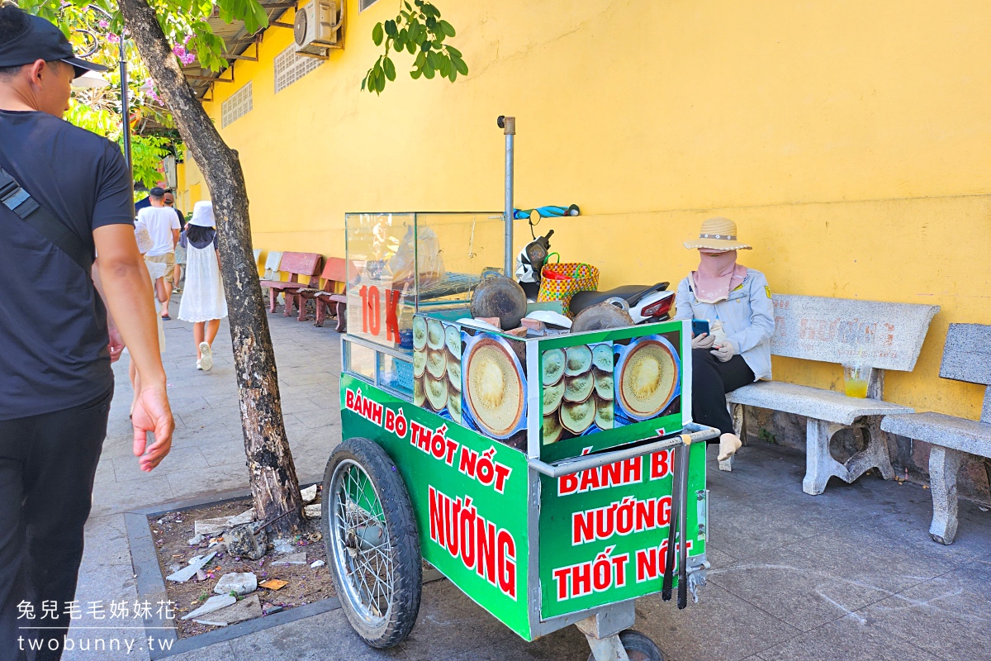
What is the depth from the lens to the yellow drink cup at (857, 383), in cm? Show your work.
Edge pixels: (857, 364), (857, 398)
Real span across the line of sight ≈ 19.1 cm
Apparent span = 398 - 364 = 34 px
Focal length ≈ 720 px
Depth = focal length × real span / apparent span = 720 × 19.1 / 34 = 404.5 cm
